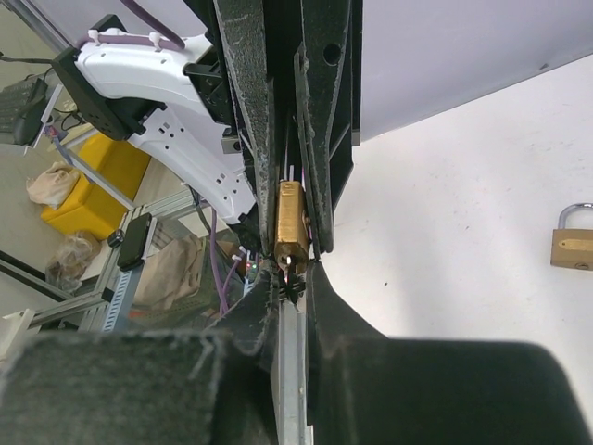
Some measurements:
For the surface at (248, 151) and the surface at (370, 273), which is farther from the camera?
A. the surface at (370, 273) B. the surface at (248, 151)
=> A
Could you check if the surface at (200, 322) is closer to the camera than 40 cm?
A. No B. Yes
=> A
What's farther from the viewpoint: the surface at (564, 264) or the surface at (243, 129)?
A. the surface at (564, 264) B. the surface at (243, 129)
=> A
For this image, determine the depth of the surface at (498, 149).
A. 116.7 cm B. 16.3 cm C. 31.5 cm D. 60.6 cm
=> D
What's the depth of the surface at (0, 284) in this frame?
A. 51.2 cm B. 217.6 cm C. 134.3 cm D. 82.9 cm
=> B
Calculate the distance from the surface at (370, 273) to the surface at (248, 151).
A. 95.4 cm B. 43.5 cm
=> B
